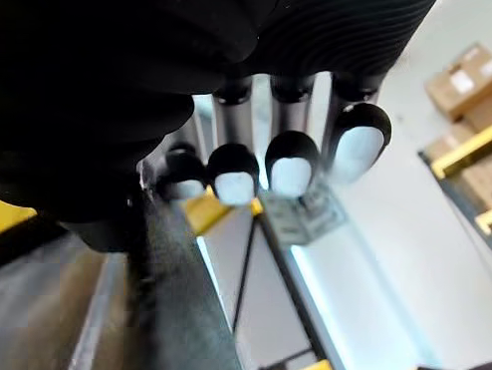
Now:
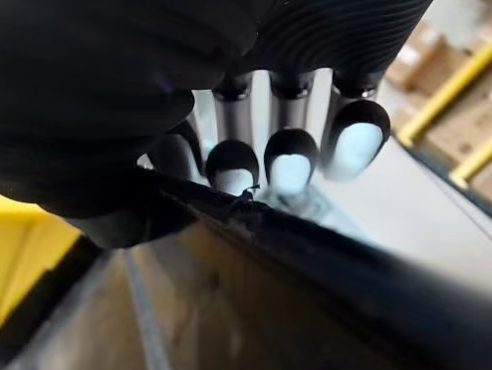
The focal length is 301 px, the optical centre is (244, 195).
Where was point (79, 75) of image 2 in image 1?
on the gripper
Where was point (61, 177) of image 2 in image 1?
on the gripper
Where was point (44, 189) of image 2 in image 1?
on the gripper
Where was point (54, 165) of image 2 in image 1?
on the gripper
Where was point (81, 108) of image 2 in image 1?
on the gripper
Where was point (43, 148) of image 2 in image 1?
on the gripper
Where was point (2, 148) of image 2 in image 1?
on the gripper
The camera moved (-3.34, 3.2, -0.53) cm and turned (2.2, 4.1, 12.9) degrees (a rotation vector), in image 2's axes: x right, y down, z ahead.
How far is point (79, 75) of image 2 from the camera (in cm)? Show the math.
In image 1: it moves with the camera, so can't triangulate
Depth by eye ≈ 5.2 cm
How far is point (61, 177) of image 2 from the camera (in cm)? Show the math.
In image 1: it moves with the camera, so can't triangulate
Depth by eye ≈ 6.7 cm
